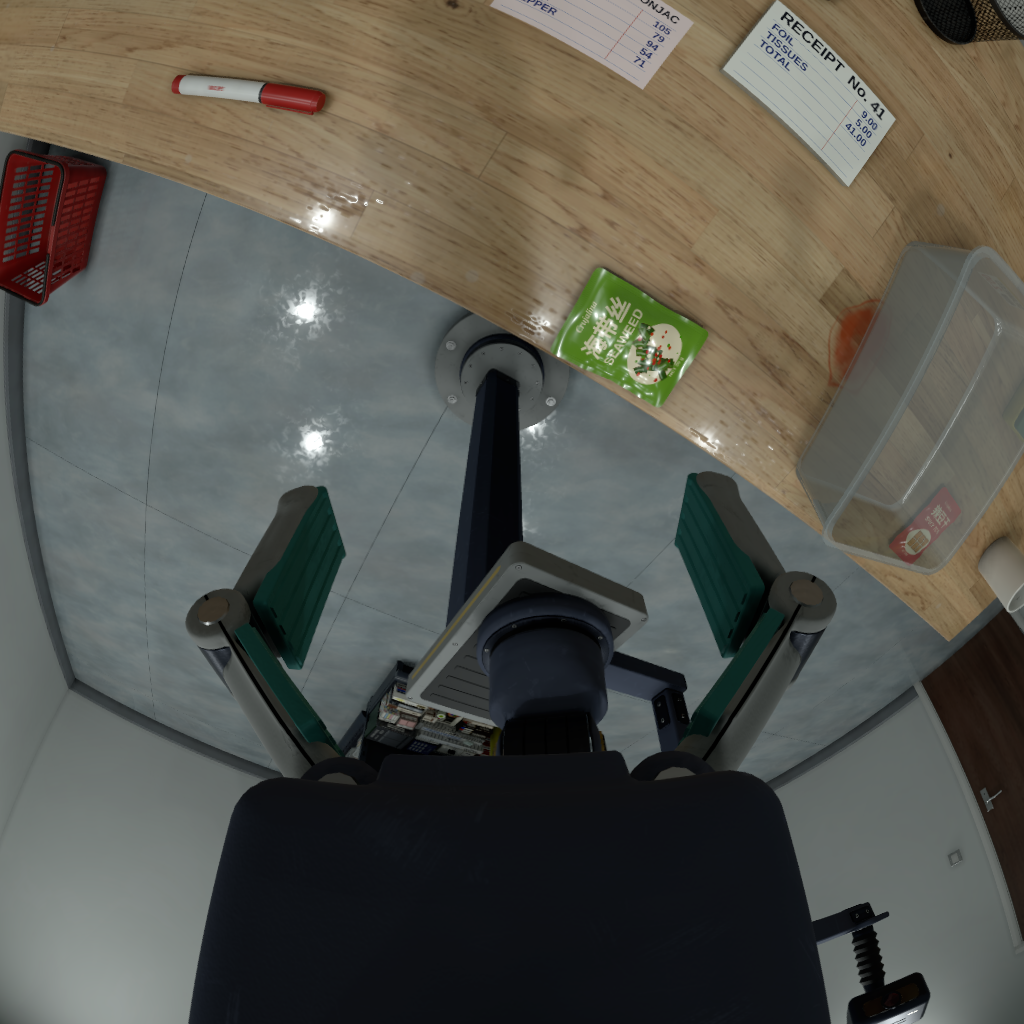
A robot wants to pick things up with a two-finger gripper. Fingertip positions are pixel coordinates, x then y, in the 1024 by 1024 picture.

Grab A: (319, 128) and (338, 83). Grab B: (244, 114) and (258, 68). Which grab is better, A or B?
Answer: B

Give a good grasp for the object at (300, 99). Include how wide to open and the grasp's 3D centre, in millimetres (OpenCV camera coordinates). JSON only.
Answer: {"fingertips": [[240, 113], [255, 69]], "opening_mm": 38, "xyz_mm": [-199, -317, 246]}

